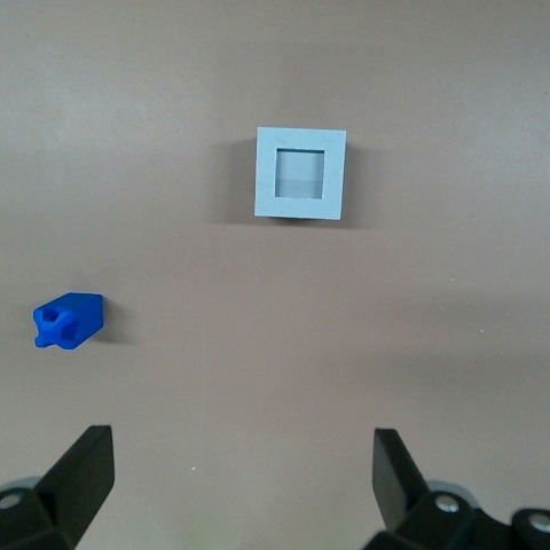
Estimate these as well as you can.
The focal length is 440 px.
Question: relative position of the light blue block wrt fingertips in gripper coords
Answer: 3.2 cm to the right, 11.9 cm up, 32.8 cm forward

